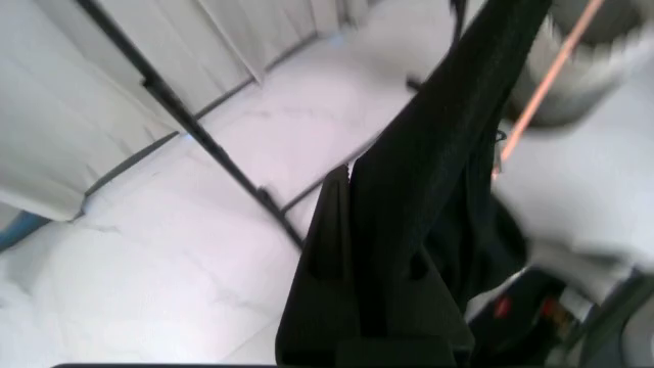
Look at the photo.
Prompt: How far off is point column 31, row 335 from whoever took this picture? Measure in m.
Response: About 1.2 m

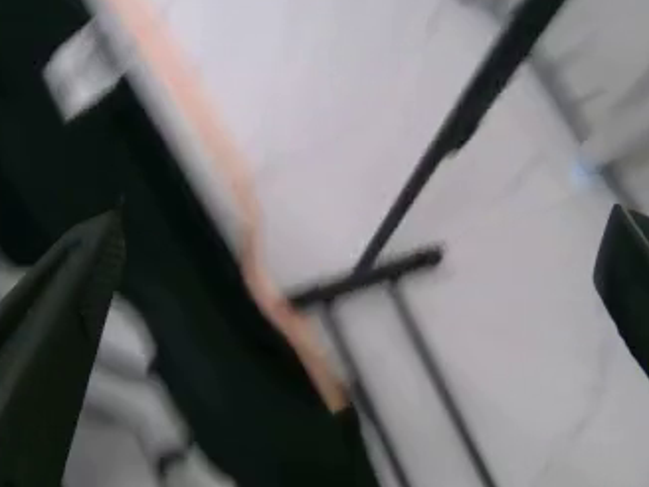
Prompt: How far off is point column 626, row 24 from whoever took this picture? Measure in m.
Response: About 1.4 m

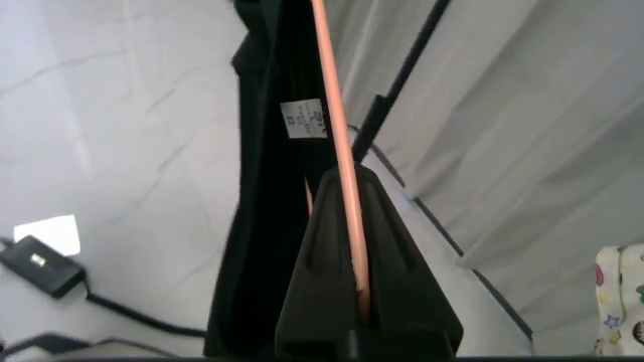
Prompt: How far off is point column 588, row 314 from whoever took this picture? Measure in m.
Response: About 1.1 m

